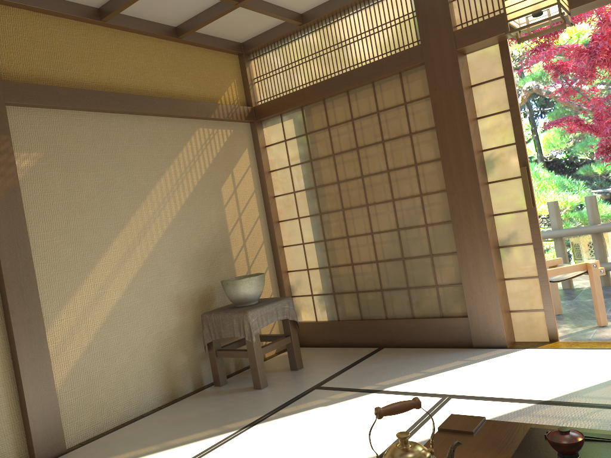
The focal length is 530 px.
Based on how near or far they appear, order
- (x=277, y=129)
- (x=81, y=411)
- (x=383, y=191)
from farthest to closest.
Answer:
(x=277, y=129) → (x=383, y=191) → (x=81, y=411)

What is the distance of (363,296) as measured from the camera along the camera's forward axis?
15.5 feet

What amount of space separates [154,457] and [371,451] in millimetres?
1257

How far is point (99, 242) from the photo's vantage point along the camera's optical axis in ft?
12.3

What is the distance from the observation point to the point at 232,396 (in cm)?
387

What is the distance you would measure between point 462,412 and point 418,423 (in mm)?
251

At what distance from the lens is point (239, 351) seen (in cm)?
402

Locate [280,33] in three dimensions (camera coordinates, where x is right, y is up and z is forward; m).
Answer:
(-0.23, 1.79, 4.84)

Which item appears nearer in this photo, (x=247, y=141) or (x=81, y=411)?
(x=81, y=411)

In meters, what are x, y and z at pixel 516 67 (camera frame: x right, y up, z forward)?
(3.71, 2.85, 9.32)

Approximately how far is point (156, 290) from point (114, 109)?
4.58ft

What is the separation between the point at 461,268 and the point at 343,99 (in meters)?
1.76

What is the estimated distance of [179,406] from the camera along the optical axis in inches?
151

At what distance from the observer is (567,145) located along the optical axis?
358 inches

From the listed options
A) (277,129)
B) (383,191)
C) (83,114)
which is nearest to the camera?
(83,114)

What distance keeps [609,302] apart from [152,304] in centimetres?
429

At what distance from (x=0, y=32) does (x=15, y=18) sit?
0.52 feet

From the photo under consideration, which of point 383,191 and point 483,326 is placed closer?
point 483,326

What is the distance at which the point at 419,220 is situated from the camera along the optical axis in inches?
170

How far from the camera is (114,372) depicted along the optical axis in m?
3.72

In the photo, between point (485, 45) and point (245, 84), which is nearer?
point (485, 45)

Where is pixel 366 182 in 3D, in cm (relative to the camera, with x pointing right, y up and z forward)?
(53, 40, 457)

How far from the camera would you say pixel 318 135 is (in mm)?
4818
